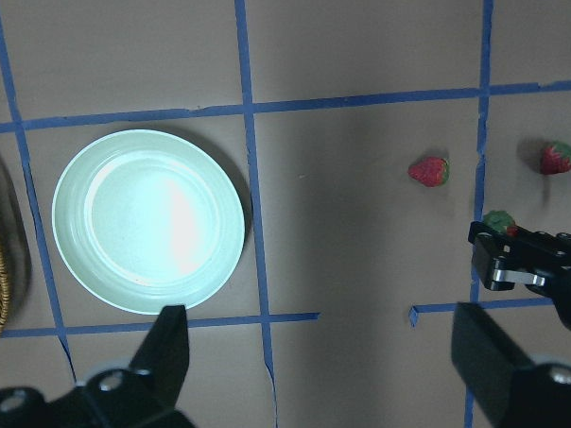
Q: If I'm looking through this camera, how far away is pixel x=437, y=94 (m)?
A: 0.441 metres
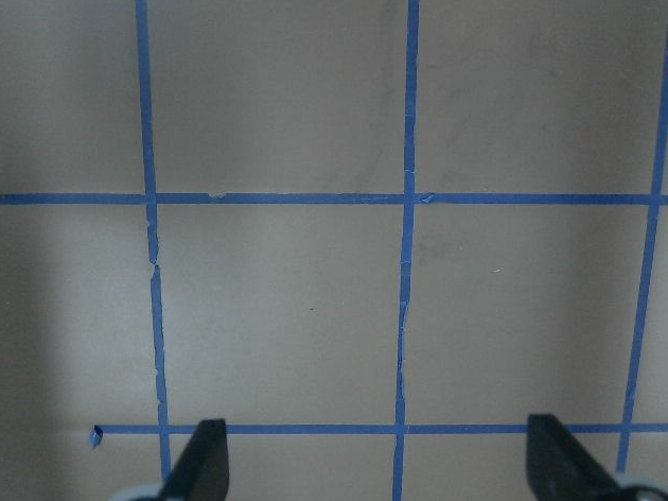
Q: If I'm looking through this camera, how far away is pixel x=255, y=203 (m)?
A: 0.467 metres
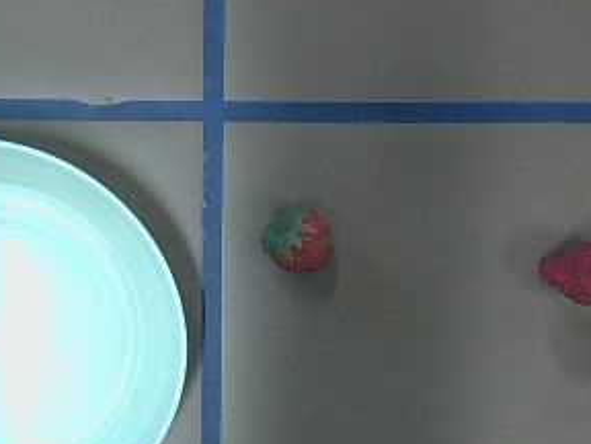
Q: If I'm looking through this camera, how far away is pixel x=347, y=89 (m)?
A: 0.462 metres
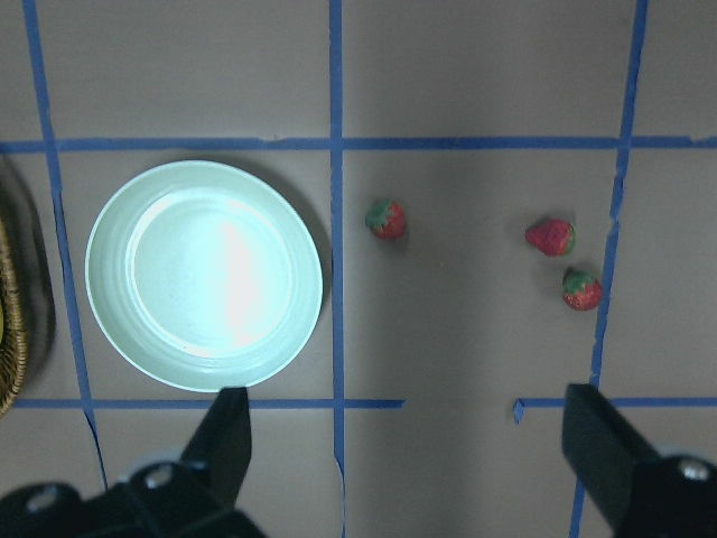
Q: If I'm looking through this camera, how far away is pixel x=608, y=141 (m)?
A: 0.429 metres
